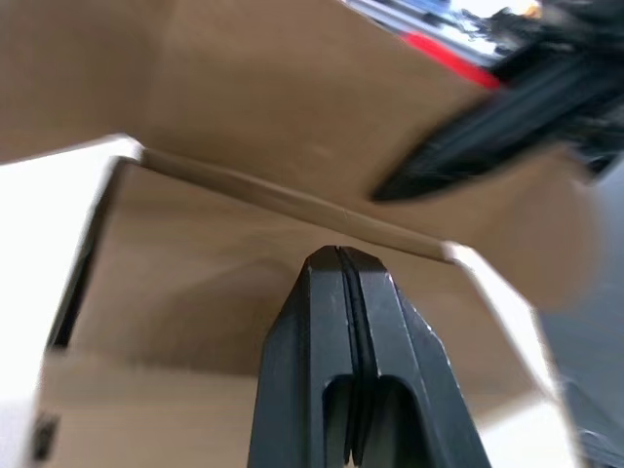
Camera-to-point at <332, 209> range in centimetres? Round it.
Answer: 14
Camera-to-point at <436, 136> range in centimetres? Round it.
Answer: 13
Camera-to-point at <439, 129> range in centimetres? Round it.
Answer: 13
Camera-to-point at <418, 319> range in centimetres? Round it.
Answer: 7
